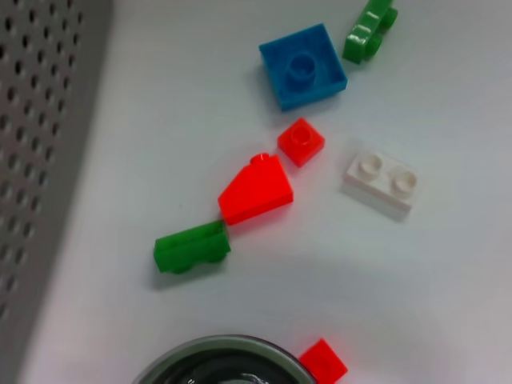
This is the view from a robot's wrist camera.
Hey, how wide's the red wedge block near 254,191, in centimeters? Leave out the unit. 2.2
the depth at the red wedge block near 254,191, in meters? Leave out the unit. 0.207
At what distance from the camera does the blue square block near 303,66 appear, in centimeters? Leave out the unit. 22.7
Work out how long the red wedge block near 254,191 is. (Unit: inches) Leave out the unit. 1.2
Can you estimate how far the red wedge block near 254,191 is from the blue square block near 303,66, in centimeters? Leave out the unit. 6.6
